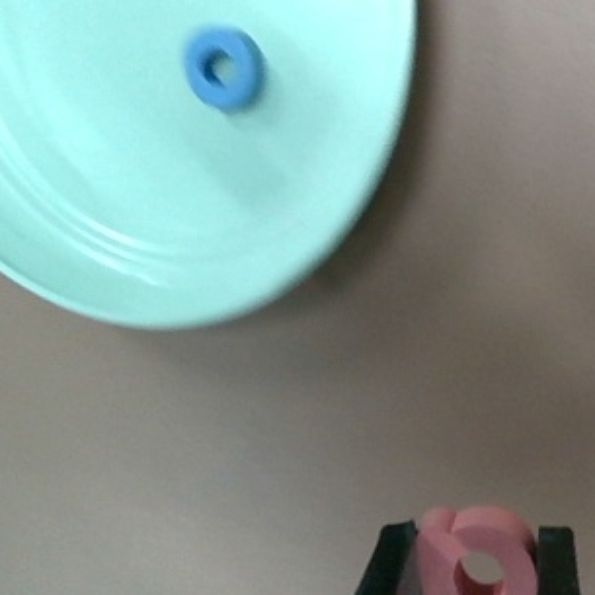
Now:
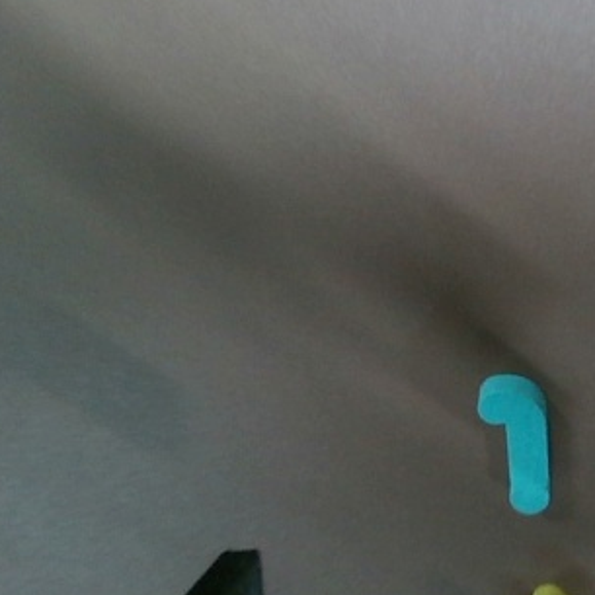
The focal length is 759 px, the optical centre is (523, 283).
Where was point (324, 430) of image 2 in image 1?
out of view
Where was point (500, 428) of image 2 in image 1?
out of view
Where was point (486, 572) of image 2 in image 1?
out of view
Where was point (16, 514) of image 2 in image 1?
out of view
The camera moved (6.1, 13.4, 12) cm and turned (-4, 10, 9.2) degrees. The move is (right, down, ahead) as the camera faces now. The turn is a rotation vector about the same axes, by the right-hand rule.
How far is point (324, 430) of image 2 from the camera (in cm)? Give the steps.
Same point in image 1: out of view, so can't triangulate
Depth by eye ≈ 18.0 cm
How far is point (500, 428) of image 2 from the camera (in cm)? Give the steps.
Same point in image 1: out of view, so can't triangulate
Depth by eye ≈ 17.9 cm
